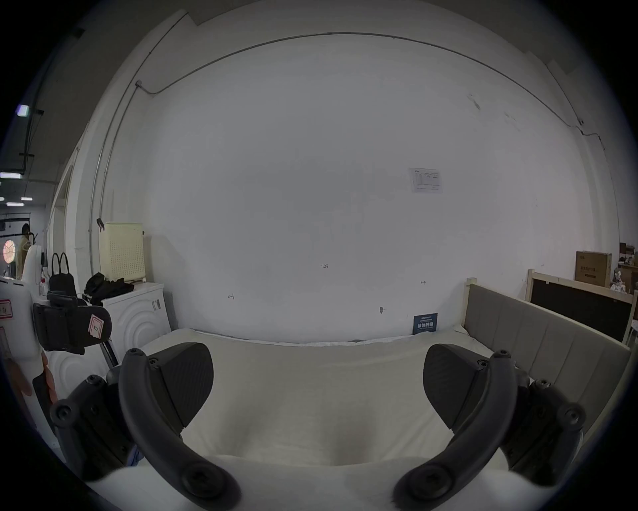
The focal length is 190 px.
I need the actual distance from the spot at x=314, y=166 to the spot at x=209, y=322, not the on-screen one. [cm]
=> 134.5 centimeters
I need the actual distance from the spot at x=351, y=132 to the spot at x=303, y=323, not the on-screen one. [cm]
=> 125.9 centimeters
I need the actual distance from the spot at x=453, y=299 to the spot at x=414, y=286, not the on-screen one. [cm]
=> 32.5 centimeters
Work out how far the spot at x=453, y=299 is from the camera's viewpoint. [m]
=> 1.028 meters
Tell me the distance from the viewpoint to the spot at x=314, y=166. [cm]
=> 107.1 centimeters
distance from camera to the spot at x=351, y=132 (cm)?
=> 102.8 centimeters
